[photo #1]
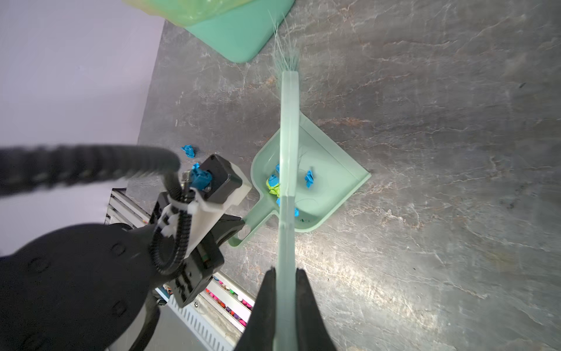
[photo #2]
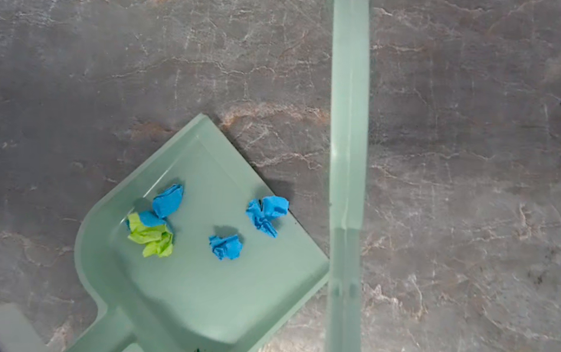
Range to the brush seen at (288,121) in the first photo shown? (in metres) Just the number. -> 0.104
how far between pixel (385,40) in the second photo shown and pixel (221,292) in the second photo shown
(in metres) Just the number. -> 0.212
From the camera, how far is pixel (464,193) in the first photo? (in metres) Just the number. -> 0.213
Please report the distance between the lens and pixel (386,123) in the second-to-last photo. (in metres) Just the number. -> 0.256
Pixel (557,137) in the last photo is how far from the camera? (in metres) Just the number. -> 0.246
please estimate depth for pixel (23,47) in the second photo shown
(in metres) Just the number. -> 0.369
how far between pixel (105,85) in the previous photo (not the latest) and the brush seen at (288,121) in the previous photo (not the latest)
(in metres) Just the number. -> 0.677
